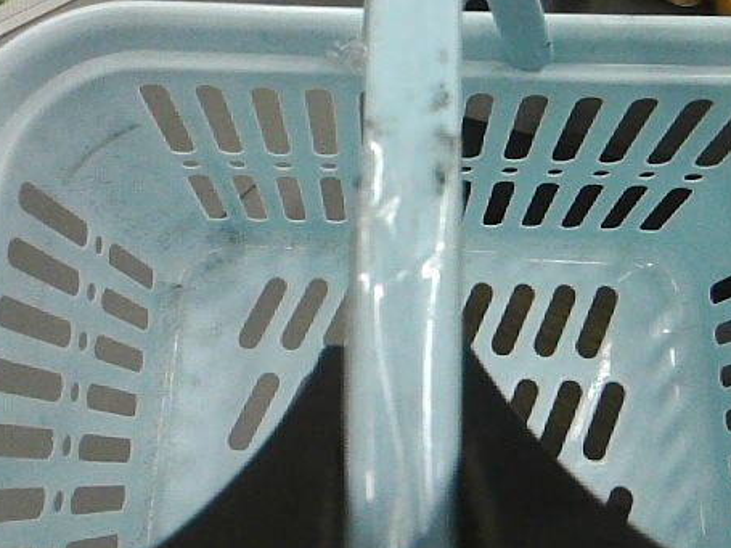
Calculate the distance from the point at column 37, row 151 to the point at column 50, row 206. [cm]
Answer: 2.8 centimetres
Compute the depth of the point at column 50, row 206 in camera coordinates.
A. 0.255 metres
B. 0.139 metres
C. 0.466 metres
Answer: A. 0.255 metres
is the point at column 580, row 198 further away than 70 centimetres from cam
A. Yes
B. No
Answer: B. No
